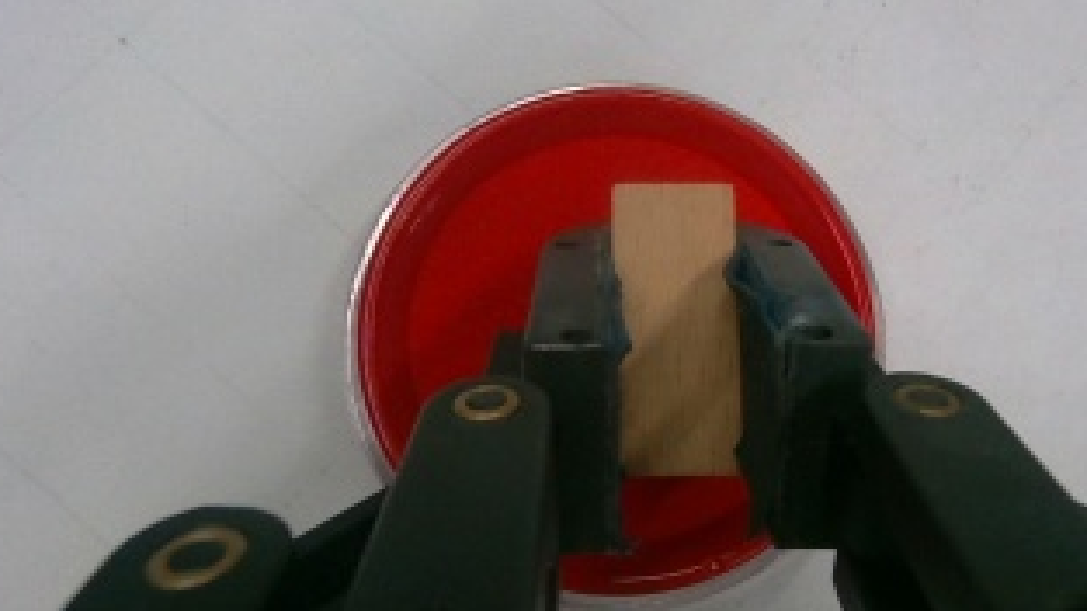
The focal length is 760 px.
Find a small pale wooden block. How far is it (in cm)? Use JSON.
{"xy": [671, 216], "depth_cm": 10.0}
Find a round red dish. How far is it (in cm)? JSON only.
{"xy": [512, 185], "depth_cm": 11.4}
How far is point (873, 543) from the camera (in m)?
0.08
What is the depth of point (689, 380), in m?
0.10
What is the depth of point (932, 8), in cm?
14.0
